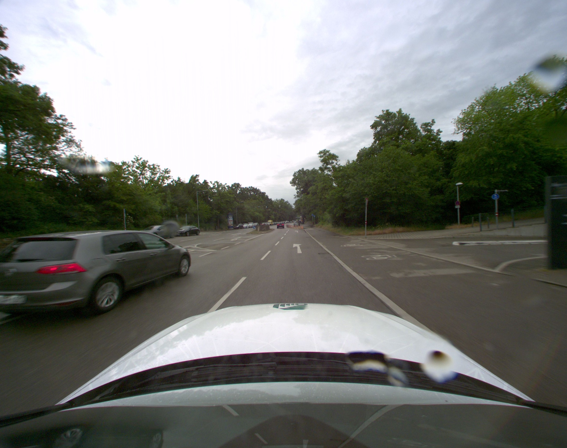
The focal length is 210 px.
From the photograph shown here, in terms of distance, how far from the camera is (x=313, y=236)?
2384 centimetres

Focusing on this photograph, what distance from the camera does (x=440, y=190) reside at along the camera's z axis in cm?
2827

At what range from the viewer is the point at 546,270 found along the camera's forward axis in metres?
4.83

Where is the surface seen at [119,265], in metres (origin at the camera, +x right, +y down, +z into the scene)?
(-3.14, 0.79, 3.96)

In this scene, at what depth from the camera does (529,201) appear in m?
22.5

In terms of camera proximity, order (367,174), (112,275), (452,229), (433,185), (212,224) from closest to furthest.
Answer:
1. (112,275)
2. (452,229)
3. (367,174)
4. (433,185)
5. (212,224)

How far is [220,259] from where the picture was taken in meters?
9.36

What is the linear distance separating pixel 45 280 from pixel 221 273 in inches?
162

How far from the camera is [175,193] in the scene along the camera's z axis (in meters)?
41.8

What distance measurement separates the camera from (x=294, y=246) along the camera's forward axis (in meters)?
14.3

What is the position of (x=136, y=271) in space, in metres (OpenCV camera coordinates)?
(-3.16, 1.01, 4.44)

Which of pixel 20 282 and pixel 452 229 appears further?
pixel 452 229

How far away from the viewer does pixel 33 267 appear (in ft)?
9.09

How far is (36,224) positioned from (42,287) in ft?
77.8

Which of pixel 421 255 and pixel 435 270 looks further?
pixel 421 255

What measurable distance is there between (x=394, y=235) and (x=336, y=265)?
12262 millimetres

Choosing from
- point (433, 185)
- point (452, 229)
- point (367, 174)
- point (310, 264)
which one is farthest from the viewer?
point (433, 185)

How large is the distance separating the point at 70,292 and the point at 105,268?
664 millimetres

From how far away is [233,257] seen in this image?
10.0 metres

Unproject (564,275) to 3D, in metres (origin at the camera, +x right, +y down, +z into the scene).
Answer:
(5.84, 1.09, 4.47)

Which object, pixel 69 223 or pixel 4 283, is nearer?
pixel 4 283

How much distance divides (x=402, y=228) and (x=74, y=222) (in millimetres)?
32668

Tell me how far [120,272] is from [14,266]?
59.2 inches
